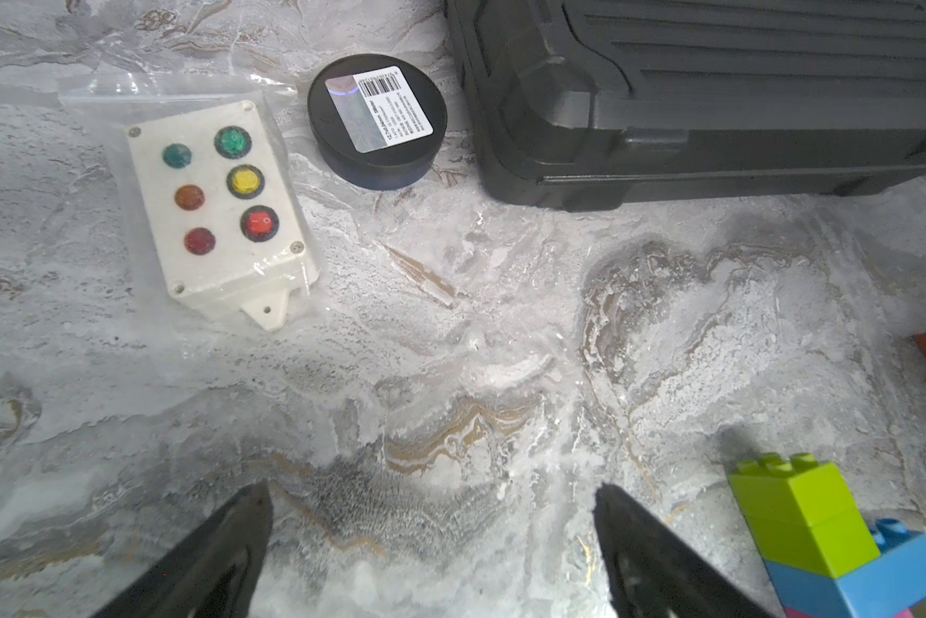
<question>If the photo were flipped upside down, which of the build @ (828, 545) or the black round puck @ (377, 121) would end up nearer the top edge?
A) the build
B) the black round puck</question>
<answer>A</answer>
<question>Would a gripper entering from the left border of the photo reach the build @ (828, 545) sooner than one entering from the right border?
A) no
B) yes</question>
<answer>A</answer>
<question>Scanning the picture left to right like English text, which would you reach first, the black round puck @ (377, 121) or the build @ (828, 545)?
A) the build
B) the black round puck</question>
<answer>B</answer>
